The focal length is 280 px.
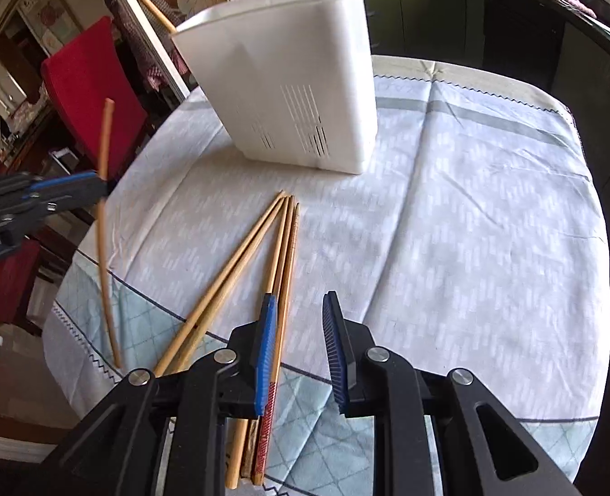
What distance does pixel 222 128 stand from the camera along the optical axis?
1.073 feet

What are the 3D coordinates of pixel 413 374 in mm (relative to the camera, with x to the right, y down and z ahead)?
(32, 37, 71)

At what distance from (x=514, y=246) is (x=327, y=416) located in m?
0.186

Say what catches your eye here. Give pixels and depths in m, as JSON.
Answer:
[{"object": "red chair", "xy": [88, 86], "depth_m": 0.651}, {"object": "table", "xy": [479, 208], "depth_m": 0.196}, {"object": "white slotted utensil holder", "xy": [297, 86], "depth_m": 0.167}]

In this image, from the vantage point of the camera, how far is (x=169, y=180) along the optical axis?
0.305m

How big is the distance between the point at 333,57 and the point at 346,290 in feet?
0.506

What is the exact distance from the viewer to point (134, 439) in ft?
0.147

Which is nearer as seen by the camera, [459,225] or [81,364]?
[459,225]

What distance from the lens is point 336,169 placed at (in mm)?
241

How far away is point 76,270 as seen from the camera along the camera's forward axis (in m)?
0.281

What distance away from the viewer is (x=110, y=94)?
794 millimetres

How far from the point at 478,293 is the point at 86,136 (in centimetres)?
113.6

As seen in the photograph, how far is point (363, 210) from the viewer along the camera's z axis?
8.74 inches

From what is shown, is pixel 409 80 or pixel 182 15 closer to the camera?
pixel 409 80

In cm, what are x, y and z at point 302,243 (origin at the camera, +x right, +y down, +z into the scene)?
(-0.2, -0.4, 22.2)

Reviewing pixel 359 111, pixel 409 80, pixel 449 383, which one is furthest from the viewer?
pixel 409 80

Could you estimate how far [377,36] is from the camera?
1258 mm

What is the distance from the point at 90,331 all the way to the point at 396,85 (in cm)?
46.1
